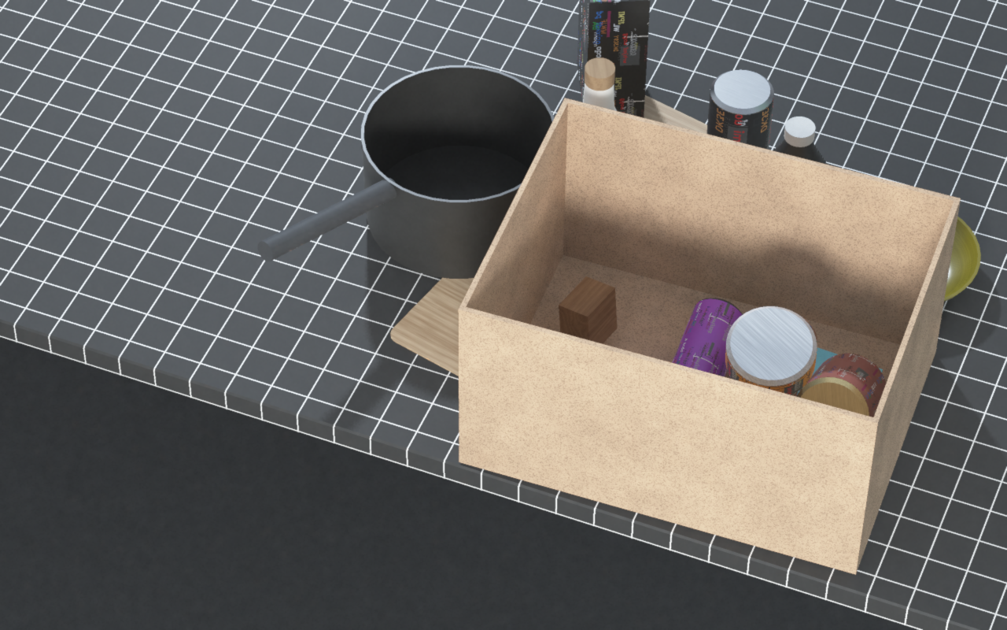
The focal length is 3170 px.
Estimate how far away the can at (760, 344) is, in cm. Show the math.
True size: about 8.5 cm
Endpoints: (728, 335), (815, 359)
Size in pixels = sqrt((815 - 728)^2 + (359 - 335)^2) = 90 px
Distance = focal length * true size / size in pixels = 3170 * 8.5 / 90 = 299.4 cm
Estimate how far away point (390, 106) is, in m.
3.296
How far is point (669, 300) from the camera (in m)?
3.231
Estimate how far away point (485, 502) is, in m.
3.867
